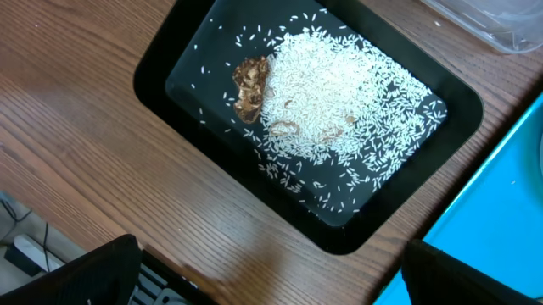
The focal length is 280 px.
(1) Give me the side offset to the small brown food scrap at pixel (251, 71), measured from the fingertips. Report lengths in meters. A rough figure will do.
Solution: That's 0.02 meters left.
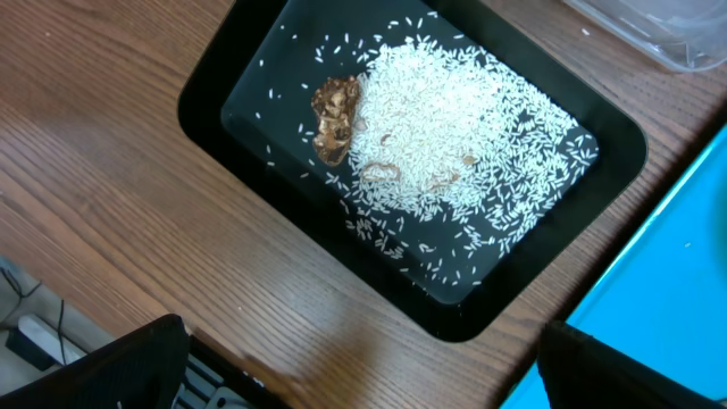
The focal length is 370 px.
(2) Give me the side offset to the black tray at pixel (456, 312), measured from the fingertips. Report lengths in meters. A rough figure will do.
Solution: That's 0.07 meters right.
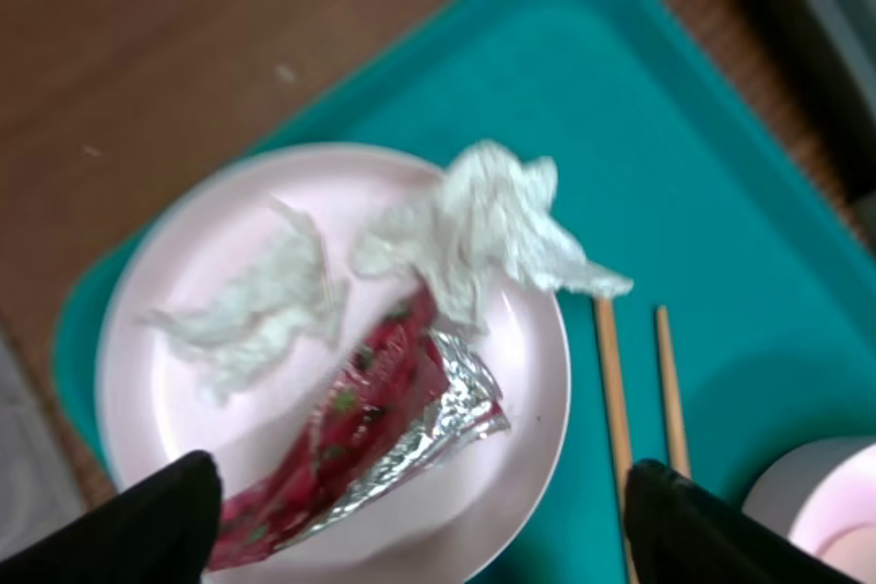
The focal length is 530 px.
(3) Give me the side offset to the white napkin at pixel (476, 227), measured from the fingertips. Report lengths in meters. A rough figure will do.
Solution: That's 0.02 meters right.
